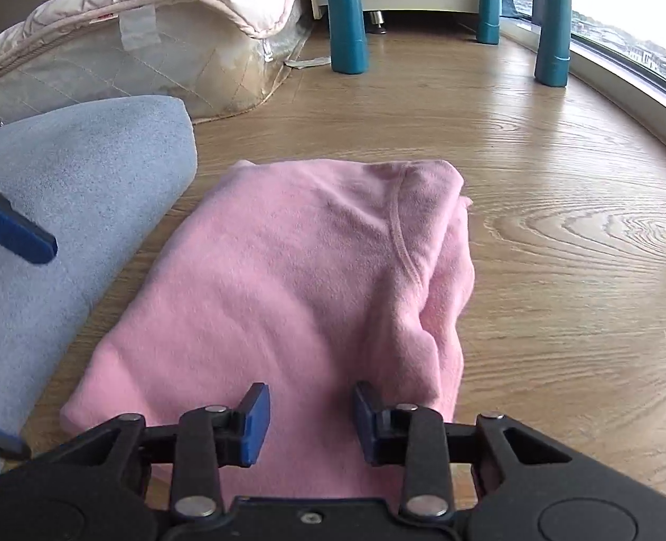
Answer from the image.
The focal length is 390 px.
Let me know the depth of the point at (x=61, y=47). Answer in m. Round it. Format: JSON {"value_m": 0.36}
I want to know how far the point at (x=584, y=398) is from the camera. Answer in m. Round it. Format: JSON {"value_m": 0.17}
Tell me the distance from the camera to the point at (x=78, y=31). Answer in m. Round it. Format: JSON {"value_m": 0.34}
I'm trying to tell which is farther from the camera, the point at (x=517, y=151) or the point at (x=82, y=458). Format: JSON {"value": "point at (x=517, y=151)"}
What is the depth value of the point at (x=501, y=49)? Answer in m. Round it. Format: JSON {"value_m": 0.81}
